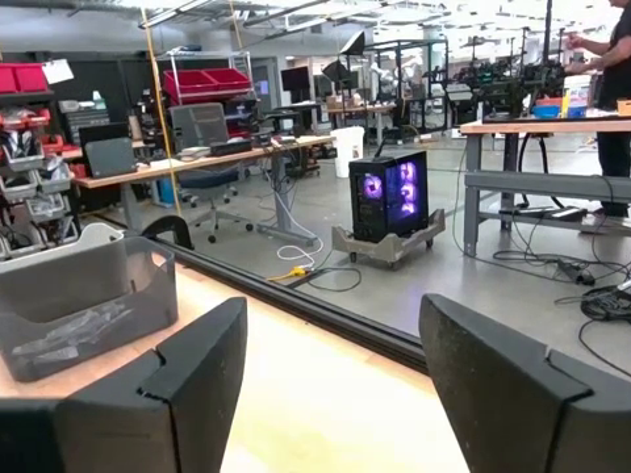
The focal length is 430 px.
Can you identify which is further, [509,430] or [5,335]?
[5,335]

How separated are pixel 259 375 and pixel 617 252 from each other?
2754 millimetres

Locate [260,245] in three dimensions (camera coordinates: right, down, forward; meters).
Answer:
(-0.405, 0.063, 3.129)

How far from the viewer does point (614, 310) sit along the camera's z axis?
189.2 cm

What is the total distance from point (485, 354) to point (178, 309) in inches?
19.87

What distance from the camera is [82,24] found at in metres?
4.531

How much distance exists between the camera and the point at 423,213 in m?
2.876

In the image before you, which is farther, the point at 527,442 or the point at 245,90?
the point at 245,90

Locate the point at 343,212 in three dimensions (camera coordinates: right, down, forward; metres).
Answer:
(0.241, -0.213, 3.771)

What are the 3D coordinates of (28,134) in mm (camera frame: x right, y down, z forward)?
(-1662, -590, 2357)

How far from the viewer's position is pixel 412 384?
359 mm

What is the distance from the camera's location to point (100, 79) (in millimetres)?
4406

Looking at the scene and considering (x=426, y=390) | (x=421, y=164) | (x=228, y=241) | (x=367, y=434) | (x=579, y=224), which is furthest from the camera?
(x=228, y=241)

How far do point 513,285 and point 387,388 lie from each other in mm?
2108

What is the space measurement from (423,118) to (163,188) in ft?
9.227

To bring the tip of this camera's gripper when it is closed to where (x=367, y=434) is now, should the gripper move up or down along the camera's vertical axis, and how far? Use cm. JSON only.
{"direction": "down", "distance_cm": 12.3}

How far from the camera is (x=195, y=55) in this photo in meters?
4.670

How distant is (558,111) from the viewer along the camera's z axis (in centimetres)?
177.8

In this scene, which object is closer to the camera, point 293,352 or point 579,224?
point 293,352

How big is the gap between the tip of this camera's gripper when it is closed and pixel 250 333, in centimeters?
36.9

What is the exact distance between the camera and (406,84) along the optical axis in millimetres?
4692

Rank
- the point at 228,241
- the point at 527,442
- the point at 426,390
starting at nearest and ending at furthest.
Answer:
the point at 527,442
the point at 426,390
the point at 228,241

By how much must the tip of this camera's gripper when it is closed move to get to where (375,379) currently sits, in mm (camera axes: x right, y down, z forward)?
(47, 103, 259)

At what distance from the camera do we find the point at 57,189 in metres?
2.464

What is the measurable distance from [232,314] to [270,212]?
3.794m

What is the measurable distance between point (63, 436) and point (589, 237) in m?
3.216

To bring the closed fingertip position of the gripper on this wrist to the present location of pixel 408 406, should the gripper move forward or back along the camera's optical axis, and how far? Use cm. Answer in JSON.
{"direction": "forward", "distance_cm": 22.4}
